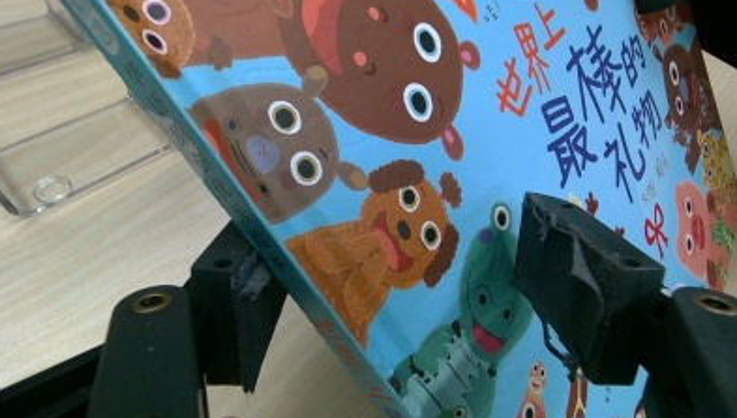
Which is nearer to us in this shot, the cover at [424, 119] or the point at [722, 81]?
the cover at [424, 119]
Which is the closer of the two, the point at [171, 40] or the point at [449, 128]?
the point at [171, 40]
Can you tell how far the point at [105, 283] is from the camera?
180 mm
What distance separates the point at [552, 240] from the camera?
83 mm
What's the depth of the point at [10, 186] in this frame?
197 mm
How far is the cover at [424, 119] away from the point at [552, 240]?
37 mm
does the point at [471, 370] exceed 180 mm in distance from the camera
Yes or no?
no
